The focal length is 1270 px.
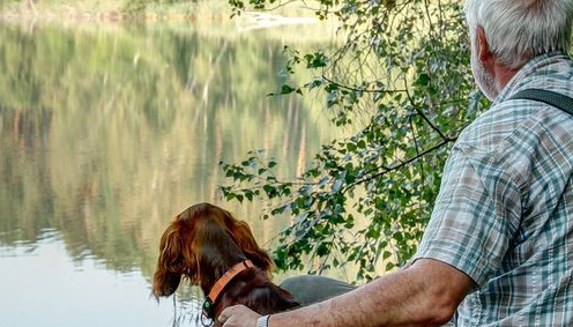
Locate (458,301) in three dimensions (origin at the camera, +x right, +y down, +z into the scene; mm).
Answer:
(391, 314, 2889)

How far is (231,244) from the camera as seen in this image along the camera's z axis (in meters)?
3.20

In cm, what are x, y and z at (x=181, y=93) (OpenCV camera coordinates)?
(-211, -141, 2564)

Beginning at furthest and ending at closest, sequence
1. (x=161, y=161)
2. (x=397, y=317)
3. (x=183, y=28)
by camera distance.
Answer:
(x=183, y=28), (x=161, y=161), (x=397, y=317)

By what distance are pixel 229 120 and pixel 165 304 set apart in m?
10.3

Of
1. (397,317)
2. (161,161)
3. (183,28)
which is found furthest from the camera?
(183,28)

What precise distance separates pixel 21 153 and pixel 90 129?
8.04 feet

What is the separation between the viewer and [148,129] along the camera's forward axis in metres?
21.2

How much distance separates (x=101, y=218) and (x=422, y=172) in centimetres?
852

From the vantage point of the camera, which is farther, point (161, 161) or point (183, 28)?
point (183, 28)

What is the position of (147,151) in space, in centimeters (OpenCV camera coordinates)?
(-206, -17, 1881)

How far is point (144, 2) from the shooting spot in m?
56.0

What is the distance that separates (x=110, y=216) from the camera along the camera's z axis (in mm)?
14485

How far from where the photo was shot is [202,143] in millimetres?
19132

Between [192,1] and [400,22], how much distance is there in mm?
47031

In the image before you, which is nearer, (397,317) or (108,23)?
(397,317)

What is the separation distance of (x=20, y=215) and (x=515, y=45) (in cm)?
1230

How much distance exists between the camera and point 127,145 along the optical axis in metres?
19.6

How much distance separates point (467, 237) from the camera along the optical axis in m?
2.88

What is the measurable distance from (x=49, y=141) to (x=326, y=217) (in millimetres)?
15231

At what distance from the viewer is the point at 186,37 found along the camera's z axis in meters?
42.0

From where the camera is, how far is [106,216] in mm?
14492
